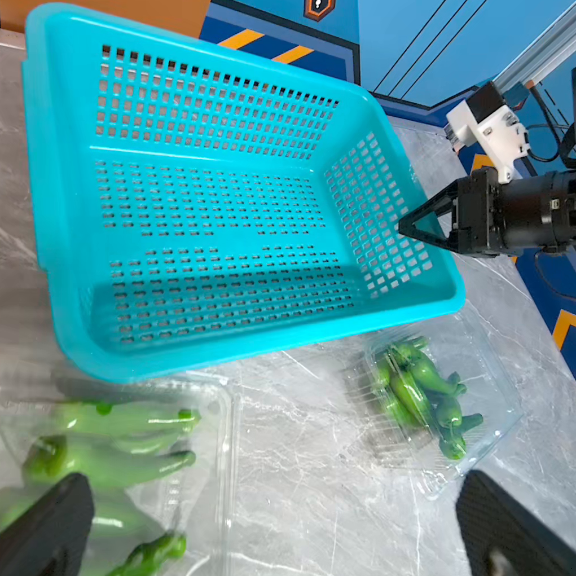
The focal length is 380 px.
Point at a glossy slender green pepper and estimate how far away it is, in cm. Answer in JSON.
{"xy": [145, 416], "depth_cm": 28.3}
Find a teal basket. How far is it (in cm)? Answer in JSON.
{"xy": [224, 185], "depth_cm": 41.0}
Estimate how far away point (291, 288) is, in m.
0.394
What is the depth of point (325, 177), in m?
0.493
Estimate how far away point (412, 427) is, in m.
0.401
